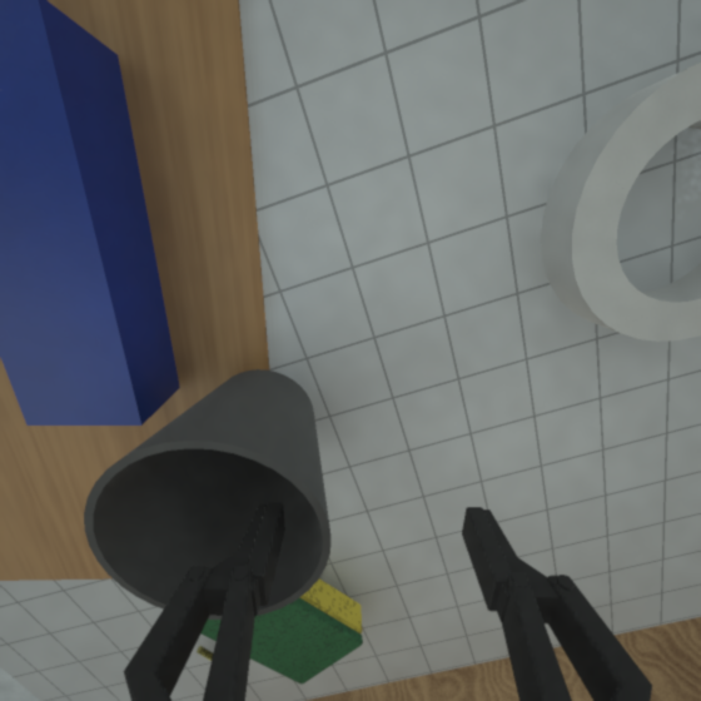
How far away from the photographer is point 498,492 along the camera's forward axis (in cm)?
22.3

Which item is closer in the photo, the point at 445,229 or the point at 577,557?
the point at 445,229

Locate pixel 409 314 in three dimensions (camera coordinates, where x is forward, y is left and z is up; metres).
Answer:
(0.178, -0.032, 0.019)

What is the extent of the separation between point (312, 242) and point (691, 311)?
7.27 inches

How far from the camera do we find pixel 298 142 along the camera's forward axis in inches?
5.86

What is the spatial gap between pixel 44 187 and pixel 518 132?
0.19m

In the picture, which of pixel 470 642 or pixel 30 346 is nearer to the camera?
pixel 30 346

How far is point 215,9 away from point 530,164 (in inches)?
5.81

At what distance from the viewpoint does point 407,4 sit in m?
0.13

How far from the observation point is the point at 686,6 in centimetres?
13.5

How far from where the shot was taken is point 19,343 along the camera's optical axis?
0.14 metres

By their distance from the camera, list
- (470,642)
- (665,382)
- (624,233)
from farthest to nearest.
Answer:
(470,642), (665,382), (624,233)

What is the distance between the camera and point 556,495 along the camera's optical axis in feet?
0.74

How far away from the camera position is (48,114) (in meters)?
0.11

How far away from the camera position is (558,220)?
151 mm

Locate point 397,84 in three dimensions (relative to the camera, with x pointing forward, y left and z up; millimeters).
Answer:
(142, -20, 115)

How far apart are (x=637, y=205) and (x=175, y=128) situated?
0.22 m
